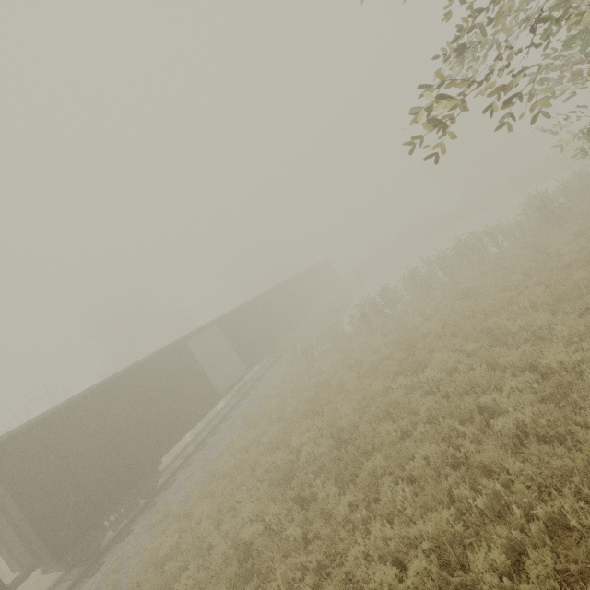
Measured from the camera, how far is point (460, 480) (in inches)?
197

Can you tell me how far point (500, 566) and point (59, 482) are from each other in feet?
36.7

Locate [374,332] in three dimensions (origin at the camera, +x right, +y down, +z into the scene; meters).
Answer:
(4.14, 1.94, 15.30)

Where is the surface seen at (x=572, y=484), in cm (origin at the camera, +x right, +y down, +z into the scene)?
(348, 238, 371)

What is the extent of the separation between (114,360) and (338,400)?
2694cm

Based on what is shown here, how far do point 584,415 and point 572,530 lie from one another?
1.75 meters

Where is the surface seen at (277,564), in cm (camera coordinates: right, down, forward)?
(-30, 480, 525)

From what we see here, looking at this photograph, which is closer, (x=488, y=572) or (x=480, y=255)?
(x=488, y=572)

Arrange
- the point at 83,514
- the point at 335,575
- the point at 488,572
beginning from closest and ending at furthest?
the point at 488,572 → the point at 335,575 → the point at 83,514

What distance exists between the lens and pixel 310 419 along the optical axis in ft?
33.2

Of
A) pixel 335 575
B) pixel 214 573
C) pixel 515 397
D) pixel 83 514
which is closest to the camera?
pixel 335 575

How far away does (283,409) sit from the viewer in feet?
42.0

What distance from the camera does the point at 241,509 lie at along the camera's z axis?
8195 millimetres

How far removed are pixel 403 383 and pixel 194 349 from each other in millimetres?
14851

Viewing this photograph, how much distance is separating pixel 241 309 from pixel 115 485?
1189cm

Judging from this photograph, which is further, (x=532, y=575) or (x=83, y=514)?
(x=83, y=514)

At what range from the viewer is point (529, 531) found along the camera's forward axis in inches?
151

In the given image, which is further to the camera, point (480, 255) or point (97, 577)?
point (480, 255)

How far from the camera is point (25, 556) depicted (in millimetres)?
8875

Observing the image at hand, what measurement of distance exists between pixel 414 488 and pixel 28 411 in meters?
28.4

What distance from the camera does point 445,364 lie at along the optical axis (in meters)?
8.23

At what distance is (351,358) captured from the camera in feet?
45.1

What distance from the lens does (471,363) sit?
25.7 feet
